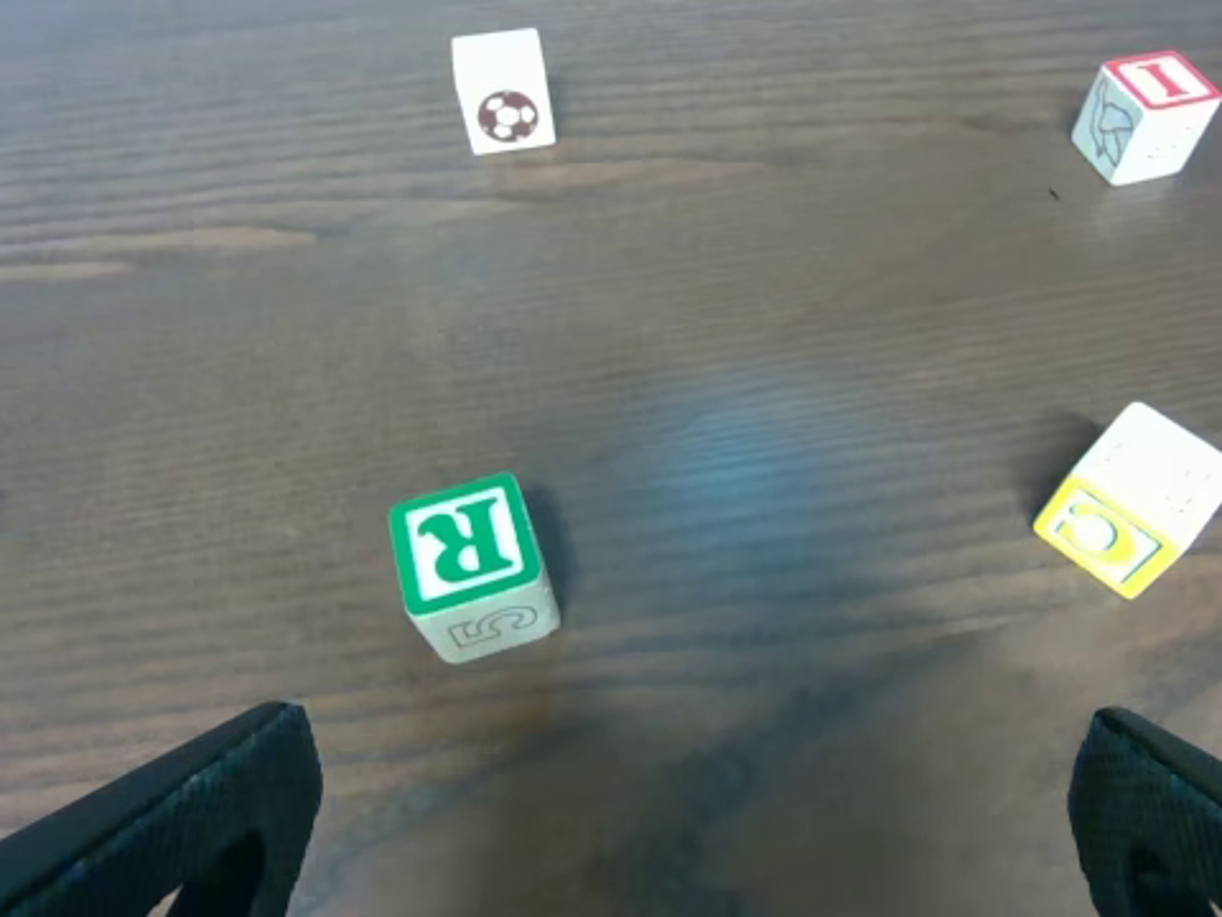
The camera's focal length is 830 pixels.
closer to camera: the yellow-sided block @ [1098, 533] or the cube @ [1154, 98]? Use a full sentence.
Depth-wise, of the yellow-sided block @ [1098, 533] and the cube @ [1154, 98], the nearer is the yellow-sided block.
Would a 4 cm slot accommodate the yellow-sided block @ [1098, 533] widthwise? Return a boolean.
true
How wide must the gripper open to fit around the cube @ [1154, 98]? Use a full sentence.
In reality, the cube @ [1154, 98] is 4.0 cm wide.
